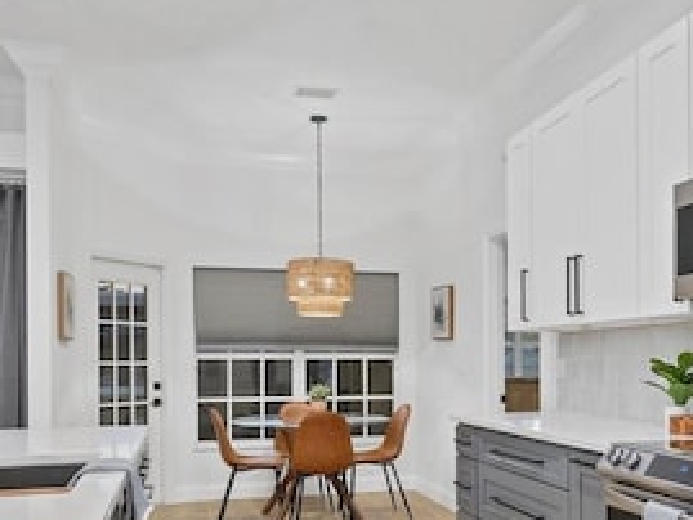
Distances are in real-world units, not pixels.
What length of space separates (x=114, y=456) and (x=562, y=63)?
3260 millimetres

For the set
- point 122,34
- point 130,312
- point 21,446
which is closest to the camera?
point 21,446

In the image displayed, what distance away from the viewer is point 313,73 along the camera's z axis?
515cm

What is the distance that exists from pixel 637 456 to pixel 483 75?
3.25 m

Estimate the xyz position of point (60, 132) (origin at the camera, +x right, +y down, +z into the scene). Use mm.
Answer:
(-1710, -741, 5132)

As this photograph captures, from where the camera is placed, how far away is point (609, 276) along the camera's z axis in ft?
10.9

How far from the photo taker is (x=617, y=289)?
128 inches

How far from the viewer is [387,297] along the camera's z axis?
7197mm

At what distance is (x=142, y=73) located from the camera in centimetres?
517

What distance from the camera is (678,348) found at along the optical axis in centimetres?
337

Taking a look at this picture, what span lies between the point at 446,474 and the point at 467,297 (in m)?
1.44

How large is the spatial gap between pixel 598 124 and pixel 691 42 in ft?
2.12

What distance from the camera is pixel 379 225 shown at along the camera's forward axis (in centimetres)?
727

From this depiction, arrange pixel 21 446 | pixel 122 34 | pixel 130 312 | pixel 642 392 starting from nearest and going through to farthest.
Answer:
pixel 21 446
pixel 642 392
pixel 122 34
pixel 130 312

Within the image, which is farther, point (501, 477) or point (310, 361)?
point (310, 361)

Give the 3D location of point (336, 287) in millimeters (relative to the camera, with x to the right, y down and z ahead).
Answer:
(-62, 202, 5643)

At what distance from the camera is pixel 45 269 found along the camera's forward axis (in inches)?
186

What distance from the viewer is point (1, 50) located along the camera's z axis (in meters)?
4.82

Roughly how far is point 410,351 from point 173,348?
6.73ft

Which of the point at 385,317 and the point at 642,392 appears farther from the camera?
the point at 385,317

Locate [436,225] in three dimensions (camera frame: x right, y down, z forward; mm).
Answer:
(757, -268, 6754)

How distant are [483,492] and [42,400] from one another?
8.46 feet
